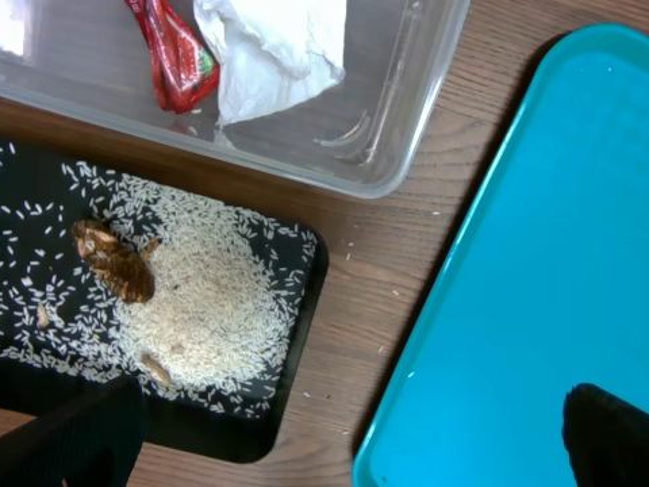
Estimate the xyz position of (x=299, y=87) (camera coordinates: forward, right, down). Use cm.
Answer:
(28.6, -1.6, -10.1)

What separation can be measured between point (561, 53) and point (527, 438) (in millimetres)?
304

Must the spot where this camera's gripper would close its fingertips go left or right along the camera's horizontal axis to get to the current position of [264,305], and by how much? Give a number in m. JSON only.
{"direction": "left", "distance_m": 0.051}

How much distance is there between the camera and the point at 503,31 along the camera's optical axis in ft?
0.965

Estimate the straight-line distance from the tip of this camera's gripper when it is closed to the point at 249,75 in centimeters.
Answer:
23.7

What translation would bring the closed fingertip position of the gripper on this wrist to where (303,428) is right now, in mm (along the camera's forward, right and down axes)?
(270, -23, 119)

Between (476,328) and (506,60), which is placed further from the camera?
(476,328)

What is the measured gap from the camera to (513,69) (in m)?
0.299

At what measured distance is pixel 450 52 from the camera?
0.670 feet

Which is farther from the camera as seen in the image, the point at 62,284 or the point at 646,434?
the point at 62,284

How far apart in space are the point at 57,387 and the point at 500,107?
1.303ft

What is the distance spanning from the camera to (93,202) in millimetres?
328

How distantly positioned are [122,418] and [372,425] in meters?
0.295

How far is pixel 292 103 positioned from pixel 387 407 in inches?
9.51

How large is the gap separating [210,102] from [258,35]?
6.0 centimetres

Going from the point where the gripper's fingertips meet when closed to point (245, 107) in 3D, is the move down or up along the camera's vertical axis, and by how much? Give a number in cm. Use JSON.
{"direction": "up", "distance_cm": 12.1}

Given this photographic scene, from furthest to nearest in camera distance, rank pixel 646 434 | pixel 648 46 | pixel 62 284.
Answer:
pixel 62 284 → pixel 648 46 → pixel 646 434

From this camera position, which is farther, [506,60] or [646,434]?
[506,60]

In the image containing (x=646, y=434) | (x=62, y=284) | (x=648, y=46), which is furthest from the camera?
(x=62, y=284)

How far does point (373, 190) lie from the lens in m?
0.227

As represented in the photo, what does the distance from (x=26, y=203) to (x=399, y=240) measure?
0.272 metres

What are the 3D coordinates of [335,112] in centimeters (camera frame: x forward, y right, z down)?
(30.7, 0.8, -9.1)

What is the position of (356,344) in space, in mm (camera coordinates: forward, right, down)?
(347, 26, 80)

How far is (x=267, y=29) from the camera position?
26.5cm

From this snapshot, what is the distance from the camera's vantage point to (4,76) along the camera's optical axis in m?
0.303

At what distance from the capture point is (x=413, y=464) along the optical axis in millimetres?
365

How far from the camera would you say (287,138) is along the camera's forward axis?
31.2 centimetres
